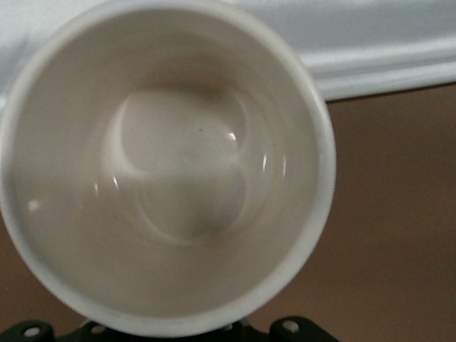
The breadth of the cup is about 9.8 centimeters.
